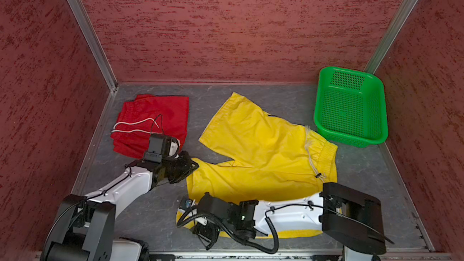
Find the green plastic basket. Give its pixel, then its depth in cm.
(351, 109), 113.7 cm
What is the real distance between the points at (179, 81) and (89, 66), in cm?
39.2
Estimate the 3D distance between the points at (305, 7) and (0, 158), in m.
1.039
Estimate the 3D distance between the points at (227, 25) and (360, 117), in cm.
68.3
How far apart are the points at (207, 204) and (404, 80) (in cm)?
87.3
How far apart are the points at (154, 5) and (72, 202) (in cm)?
74.4
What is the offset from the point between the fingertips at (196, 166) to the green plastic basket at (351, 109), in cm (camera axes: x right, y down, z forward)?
64.7, -19.8, 23.4
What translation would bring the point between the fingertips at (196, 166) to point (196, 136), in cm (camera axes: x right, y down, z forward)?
-1.6, -8.8, 12.8
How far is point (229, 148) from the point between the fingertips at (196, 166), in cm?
16.5
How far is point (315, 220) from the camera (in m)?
0.489
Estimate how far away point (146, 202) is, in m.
0.876
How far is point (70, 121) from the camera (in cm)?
94.2
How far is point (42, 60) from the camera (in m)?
0.793
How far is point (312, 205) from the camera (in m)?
0.496
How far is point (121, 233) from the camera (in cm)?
82.2
